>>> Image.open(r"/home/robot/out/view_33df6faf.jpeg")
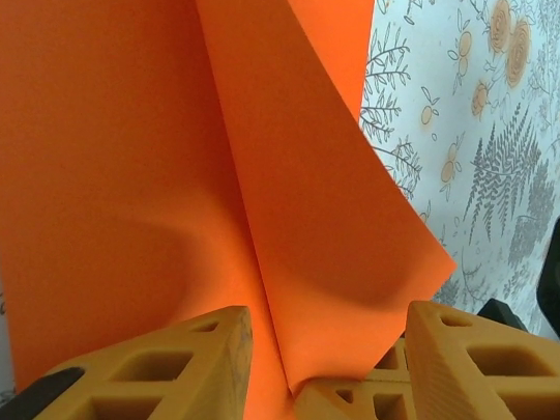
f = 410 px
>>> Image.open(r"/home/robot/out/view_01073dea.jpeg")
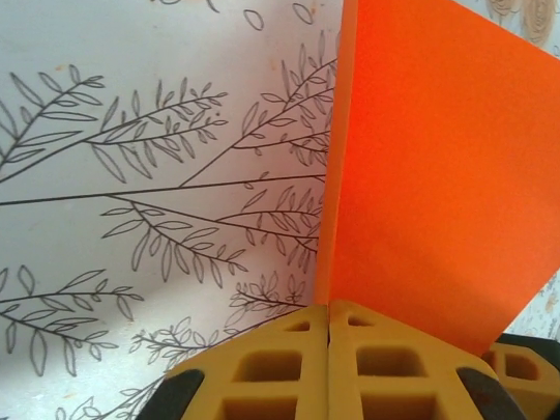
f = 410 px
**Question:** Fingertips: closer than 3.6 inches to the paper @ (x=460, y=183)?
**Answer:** Yes

